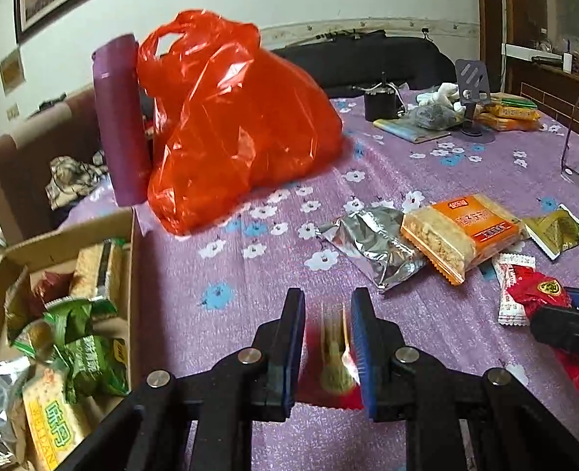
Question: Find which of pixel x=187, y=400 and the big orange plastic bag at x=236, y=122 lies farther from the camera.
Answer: The big orange plastic bag at x=236, y=122

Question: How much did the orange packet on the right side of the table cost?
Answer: I can't tell its price from the photo.

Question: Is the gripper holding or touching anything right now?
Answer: It seems to have a small, blurry red packet between its black fingers, though I can't tell if it's gripped firmly.

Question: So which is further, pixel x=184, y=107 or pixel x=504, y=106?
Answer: Pixel x=504, y=106

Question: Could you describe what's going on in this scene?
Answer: A black gripper reaches over a table with a purple, flower-patterned covering, where several shiny packets are scattered. A crumpled orange-red plastic bag stands toward the back, and a box full of colorful packets sits on the left. More assorted items lie at the far end of the table.

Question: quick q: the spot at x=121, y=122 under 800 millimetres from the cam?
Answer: Yes

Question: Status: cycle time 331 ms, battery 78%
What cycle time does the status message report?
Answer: The reported cycle time is 331 ms.

